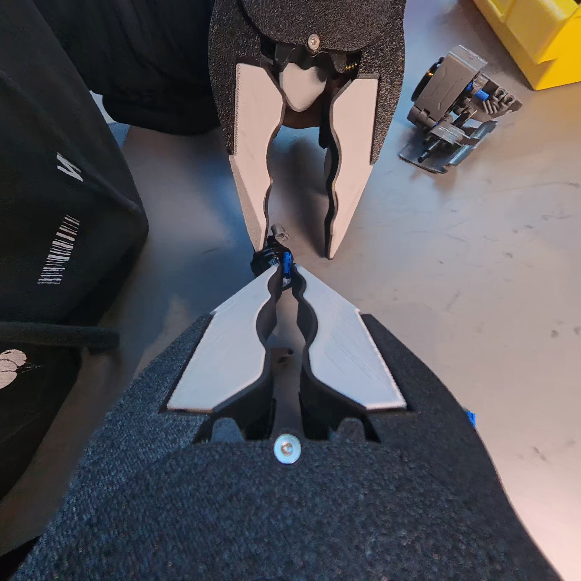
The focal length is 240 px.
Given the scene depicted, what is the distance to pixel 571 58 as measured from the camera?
0.185 metres

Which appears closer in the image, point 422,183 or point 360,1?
point 360,1

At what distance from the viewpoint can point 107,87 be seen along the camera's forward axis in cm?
25.8

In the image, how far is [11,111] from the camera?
0.422ft

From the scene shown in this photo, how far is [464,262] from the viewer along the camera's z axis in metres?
0.169

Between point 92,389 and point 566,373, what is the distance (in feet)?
1.001

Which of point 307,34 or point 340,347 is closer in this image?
point 340,347

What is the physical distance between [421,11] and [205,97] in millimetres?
262

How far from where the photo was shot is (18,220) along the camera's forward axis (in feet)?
0.437

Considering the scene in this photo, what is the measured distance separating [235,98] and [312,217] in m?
0.097

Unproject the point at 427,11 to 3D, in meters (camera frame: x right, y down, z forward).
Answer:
(0.152, -0.311, 0.272)

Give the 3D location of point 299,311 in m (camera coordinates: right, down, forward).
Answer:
(0.004, 0.009, 0.108)

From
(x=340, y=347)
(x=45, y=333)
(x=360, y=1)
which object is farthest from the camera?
(x=45, y=333)

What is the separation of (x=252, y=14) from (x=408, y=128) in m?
0.164

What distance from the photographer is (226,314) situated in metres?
0.095

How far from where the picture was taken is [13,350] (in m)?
0.132

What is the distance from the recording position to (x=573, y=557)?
0.112m

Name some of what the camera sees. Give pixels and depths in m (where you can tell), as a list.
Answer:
- blue pin (286, 263)
- yellow bin (540, 37): 0.179 m
- grey brick assembly (456, 110): 0.200 m
